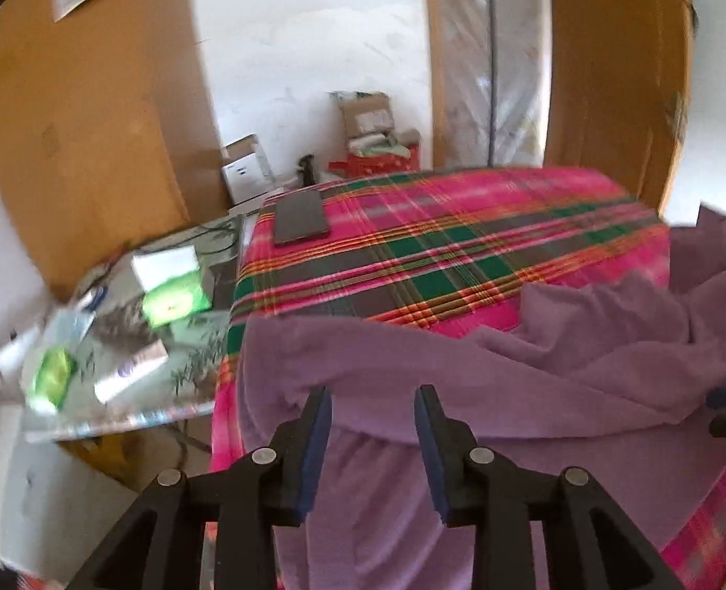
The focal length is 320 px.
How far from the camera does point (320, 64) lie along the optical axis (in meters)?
1.081

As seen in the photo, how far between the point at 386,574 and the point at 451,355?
0.485ft

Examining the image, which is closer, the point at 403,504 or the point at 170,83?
the point at 403,504

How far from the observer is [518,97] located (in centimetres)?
146.4

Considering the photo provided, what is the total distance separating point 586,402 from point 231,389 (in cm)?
28.4

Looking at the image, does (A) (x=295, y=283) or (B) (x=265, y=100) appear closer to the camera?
(A) (x=295, y=283)

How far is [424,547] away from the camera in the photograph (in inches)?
5.52

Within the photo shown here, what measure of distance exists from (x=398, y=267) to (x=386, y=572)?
0.293 meters

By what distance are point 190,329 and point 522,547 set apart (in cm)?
56.5

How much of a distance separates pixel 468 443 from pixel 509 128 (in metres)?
2.034

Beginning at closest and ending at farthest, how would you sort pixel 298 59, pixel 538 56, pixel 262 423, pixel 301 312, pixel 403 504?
pixel 403 504 < pixel 262 423 < pixel 301 312 < pixel 298 59 < pixel 538 56

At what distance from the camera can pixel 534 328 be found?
237 millimetres

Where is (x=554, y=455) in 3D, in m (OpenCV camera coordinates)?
(0.132, 0.110, 0.174)

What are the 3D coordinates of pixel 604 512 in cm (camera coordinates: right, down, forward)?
(5.4, 4.8, 4.4)

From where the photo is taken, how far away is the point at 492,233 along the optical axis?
1.292ft

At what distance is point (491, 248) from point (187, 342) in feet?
1.589

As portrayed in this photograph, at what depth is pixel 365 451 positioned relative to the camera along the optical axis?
19.1 centimetres

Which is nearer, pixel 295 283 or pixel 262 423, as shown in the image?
pixel 262 423

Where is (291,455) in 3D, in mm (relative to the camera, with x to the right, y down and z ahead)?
(-19, 42, 75)

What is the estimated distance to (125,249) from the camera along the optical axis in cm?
82.2

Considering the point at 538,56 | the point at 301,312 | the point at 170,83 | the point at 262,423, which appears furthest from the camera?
the point at 538,56

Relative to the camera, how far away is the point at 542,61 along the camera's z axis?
1292 millimetres

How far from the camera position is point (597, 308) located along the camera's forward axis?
23.9cm
